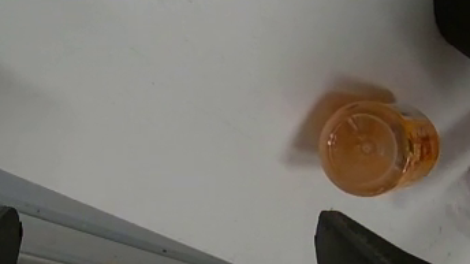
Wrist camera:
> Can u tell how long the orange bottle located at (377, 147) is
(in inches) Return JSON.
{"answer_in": 3.3}
